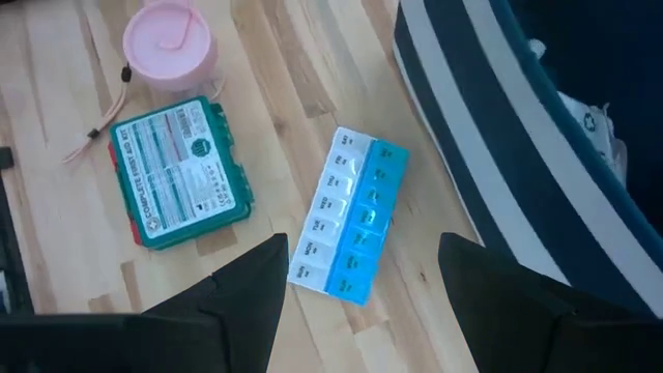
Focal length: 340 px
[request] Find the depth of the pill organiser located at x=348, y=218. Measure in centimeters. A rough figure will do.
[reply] 38 cm
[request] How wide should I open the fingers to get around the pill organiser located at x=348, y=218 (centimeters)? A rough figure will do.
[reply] 9 cm
